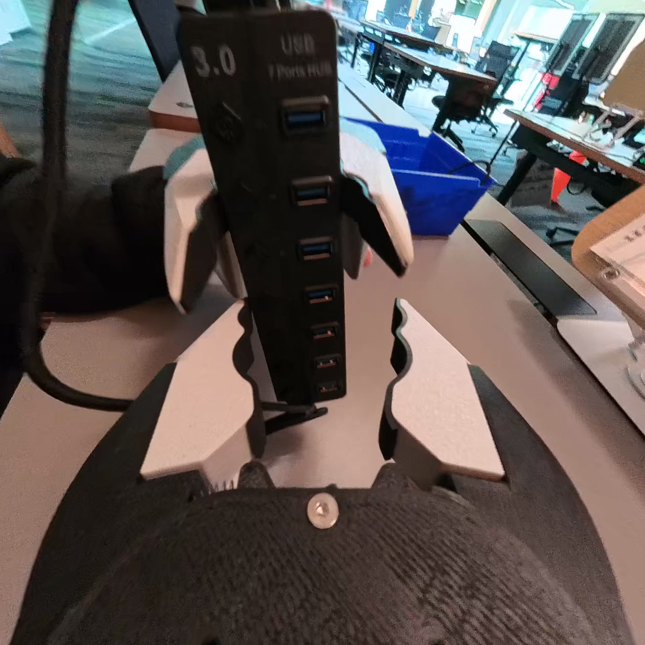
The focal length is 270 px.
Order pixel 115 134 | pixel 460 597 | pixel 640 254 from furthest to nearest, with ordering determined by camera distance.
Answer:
pixel 115 134, pixel 640 254, pixel 460 597

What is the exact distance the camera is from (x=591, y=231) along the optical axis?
310 millimetres

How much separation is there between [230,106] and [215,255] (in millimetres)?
47

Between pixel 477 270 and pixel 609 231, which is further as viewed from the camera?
pixel 477 270

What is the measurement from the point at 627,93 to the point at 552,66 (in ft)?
4.00

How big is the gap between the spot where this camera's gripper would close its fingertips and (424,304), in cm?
24.5

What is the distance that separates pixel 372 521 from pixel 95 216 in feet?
0.93

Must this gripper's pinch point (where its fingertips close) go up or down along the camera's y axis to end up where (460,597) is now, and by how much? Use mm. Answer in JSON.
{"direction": "down", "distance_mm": 55}

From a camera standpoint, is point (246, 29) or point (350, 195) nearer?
point (246, 29)

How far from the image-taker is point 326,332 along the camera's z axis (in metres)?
0.14

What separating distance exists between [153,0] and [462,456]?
4.738 feet

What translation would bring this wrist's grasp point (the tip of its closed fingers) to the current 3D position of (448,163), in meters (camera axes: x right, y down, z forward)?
(0.229, -0.274, 0.339)

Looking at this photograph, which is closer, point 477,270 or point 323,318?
point 323,318

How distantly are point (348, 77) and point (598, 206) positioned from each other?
3556 mm

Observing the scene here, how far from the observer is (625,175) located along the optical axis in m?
1.30

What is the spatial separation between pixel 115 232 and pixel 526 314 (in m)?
0.49

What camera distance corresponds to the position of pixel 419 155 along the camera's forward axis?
551 mm

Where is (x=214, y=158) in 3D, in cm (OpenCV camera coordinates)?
(-3.7, -5.6, 9.3)

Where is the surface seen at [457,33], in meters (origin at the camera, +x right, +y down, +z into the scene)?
(2.164, -4.643, 4.352)

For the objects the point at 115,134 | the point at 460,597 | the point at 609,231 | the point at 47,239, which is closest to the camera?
the point at 460,597

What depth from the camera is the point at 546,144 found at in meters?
1.65

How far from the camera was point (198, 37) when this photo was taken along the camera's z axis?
0.07 metres

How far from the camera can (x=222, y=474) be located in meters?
0.07

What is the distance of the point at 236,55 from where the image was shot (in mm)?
78

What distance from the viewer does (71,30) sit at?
0.213 ft

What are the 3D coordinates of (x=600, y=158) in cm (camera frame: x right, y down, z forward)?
(131.6, -77.8, 128.0)

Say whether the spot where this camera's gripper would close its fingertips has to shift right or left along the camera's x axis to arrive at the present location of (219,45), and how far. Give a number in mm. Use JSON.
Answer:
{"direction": "left", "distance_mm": 29}
